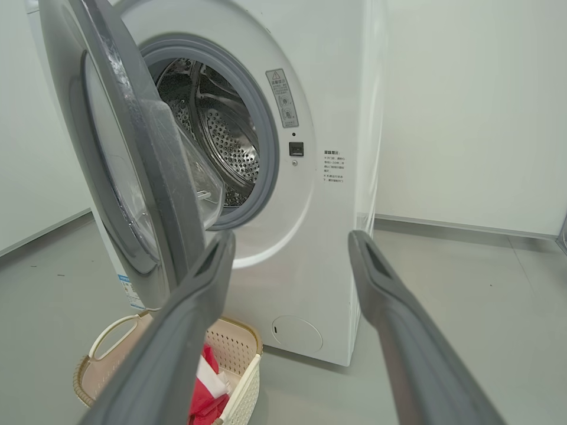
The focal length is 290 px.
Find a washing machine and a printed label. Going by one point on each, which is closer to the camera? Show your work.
Washing machine: at (242, 143), depth ≈ 79.8 cm
Printed label: at (276, 77), depth ≈ 38.3 cm
Comparison: 38.3 < 79.8
Closer to the camera: printed label
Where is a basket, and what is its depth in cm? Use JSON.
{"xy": [234, 341], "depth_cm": 56.6}
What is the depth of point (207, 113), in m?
0.773
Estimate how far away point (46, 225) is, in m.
1.075
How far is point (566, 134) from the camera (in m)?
0.770
